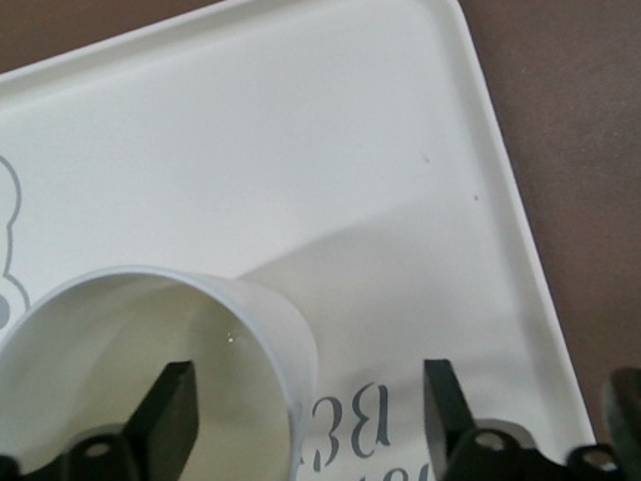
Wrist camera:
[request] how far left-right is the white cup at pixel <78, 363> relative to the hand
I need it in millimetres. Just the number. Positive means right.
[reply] -67
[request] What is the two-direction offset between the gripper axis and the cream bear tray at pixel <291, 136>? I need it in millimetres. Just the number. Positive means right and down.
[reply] -9, -68
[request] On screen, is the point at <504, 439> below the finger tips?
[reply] Yes
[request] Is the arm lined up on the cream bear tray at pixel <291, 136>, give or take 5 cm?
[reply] No
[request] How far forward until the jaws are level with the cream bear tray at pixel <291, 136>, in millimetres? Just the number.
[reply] 59
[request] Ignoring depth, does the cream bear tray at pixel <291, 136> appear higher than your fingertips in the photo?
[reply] Yes
